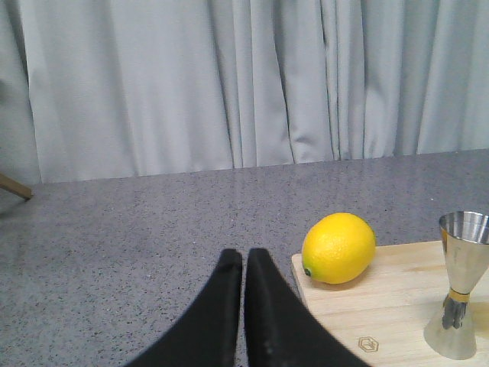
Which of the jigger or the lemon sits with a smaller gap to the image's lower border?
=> The jigger
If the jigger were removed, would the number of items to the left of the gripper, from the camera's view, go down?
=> No
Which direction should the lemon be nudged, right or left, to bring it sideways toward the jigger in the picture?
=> Right
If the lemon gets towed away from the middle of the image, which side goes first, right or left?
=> Right
